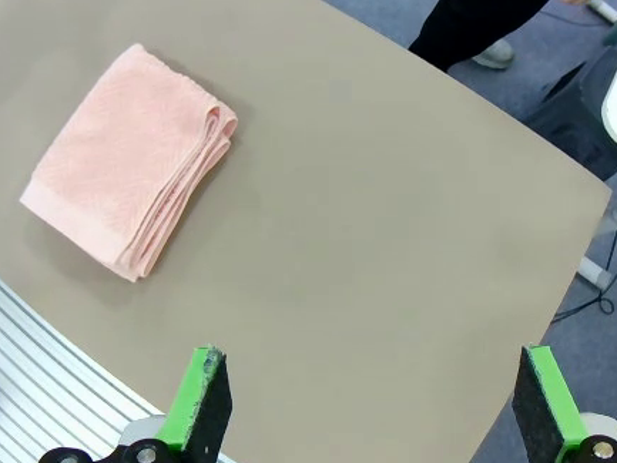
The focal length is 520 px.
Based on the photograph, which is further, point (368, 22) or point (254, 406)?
point (368, 22)

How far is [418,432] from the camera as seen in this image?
2.041 feet

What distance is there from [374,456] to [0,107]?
74.6 centimetres

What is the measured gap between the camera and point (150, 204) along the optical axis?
60.8cm

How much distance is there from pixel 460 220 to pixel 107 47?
572 millimetres

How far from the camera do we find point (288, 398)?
0.631 m

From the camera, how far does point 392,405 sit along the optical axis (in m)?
0.628

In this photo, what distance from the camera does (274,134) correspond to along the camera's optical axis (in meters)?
0.683

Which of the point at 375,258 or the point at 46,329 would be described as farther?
the point at 46,329

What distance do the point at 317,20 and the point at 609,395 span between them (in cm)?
152.5

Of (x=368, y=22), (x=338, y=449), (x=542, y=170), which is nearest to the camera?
(x=338, y=449)

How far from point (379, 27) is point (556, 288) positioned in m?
1.280

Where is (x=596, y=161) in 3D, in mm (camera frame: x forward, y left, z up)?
(1266, -793, 194)

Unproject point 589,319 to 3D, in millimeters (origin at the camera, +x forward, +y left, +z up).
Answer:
(1514, -922, -297)

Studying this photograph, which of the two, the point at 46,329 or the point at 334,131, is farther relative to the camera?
the point at 46,329

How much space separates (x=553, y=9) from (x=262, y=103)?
1.577 meters

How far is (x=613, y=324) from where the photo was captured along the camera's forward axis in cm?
150.9

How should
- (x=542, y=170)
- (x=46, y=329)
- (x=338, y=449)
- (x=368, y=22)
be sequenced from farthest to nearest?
(x=368, y=22) → (x=46, y=329) → (x=542, y=170) → (x=338, y=449)

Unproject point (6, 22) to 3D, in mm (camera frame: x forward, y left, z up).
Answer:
(719, 518, 347)

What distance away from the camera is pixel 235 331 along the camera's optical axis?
64.4 cm

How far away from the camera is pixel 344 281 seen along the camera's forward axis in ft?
2.142

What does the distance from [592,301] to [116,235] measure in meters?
1.508

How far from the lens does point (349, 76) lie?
2.285 feet
